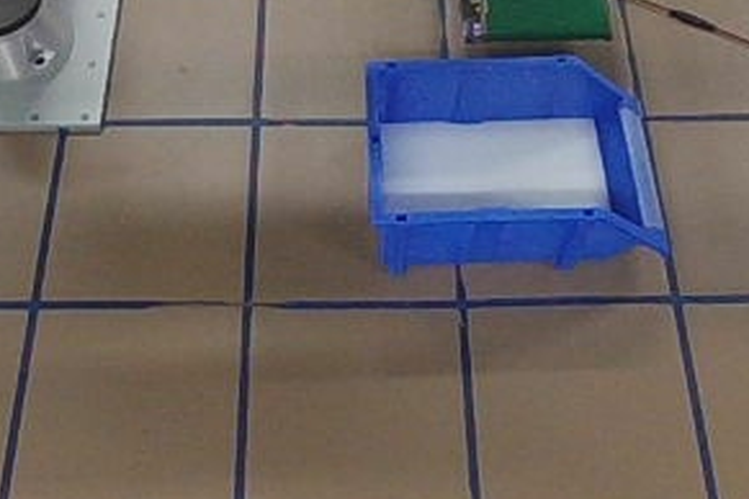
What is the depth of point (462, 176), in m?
1.111
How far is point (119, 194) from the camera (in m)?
1.137
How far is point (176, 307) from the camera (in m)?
1.061
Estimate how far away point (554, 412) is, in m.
1.000
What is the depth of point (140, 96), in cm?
120.6
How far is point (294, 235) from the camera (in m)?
1.105
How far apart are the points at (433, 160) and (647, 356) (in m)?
0.319
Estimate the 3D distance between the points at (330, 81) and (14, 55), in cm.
39.1
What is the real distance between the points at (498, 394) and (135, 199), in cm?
47.6
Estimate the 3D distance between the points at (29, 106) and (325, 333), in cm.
47.1
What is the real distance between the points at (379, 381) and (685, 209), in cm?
41.6
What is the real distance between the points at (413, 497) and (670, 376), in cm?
30.7
